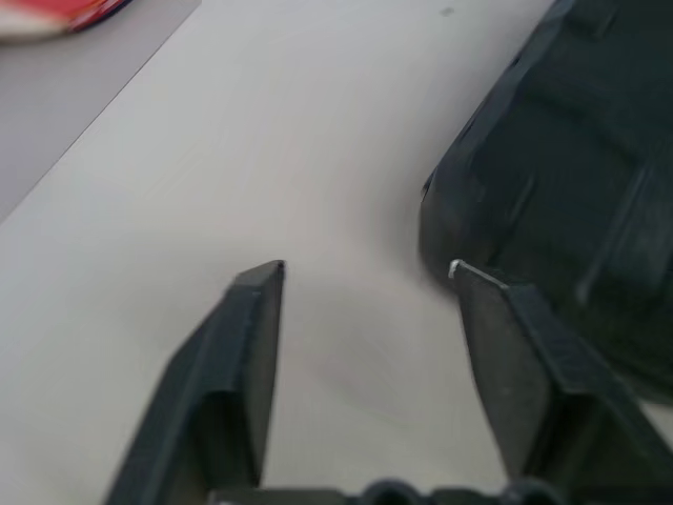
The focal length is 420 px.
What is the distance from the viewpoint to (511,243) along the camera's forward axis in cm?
11.9

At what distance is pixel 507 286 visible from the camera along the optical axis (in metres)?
0.078

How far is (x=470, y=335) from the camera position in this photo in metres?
0.092

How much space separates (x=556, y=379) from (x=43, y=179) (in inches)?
8.28

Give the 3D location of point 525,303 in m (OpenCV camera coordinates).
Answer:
(0.033, 0.009, 0.073)

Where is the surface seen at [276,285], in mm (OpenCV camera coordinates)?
(-13, 7, 89)

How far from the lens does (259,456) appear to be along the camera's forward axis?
70mm

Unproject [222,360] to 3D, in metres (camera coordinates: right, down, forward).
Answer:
(-0.018, 0.016, 0.064)

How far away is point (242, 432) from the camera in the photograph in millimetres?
64

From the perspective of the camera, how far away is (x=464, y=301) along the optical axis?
0.320ft

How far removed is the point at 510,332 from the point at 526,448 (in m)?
0.018

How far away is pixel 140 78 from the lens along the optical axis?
0.700ft

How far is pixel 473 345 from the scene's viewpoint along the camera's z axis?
0.089 metres

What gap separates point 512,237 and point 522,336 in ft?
0.192

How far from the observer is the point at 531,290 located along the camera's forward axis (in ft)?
0.251
